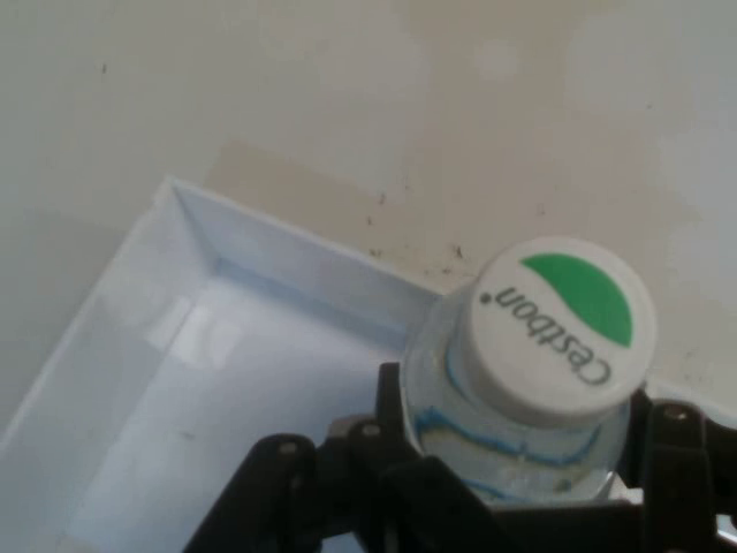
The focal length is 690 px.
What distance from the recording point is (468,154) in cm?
39.3

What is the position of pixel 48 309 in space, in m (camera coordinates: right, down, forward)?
(-0.165, 0.017, 0.362)

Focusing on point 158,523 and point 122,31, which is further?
point 122,31

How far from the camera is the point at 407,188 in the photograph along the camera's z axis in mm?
387

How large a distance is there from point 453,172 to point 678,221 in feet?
0.402

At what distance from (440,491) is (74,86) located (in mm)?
390

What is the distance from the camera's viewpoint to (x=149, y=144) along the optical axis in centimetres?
40.1

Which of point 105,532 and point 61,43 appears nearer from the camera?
point 105,532

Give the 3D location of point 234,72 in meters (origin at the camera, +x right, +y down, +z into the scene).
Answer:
(-0.081, -0.122, 0.418)

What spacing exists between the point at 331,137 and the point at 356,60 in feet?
0.181

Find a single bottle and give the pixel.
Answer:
(541, 369)

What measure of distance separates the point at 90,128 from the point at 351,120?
0.496ft

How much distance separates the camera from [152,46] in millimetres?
426

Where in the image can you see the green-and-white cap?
(561, 326)

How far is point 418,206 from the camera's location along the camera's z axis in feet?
1.254

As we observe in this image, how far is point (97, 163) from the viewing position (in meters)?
0.397

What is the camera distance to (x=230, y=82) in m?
0.415

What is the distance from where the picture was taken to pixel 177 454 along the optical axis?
322mm
